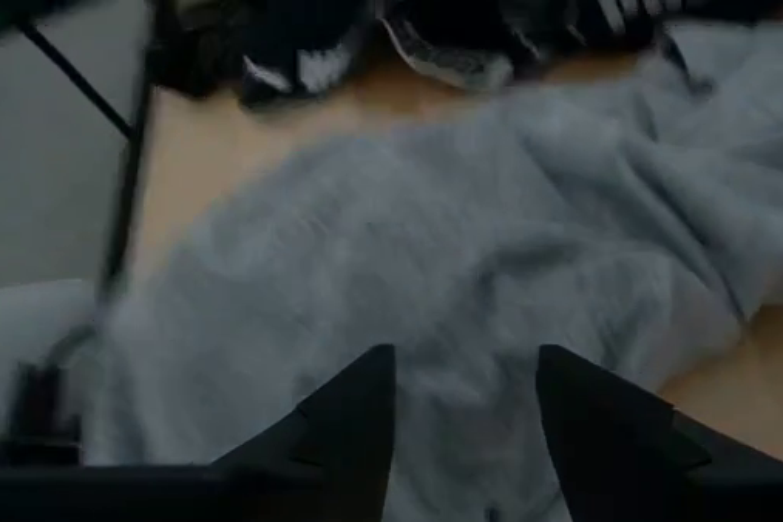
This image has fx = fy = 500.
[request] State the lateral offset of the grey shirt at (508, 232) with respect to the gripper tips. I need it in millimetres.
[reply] 28 mm to the right.
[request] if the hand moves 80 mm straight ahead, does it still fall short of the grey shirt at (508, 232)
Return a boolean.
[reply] True
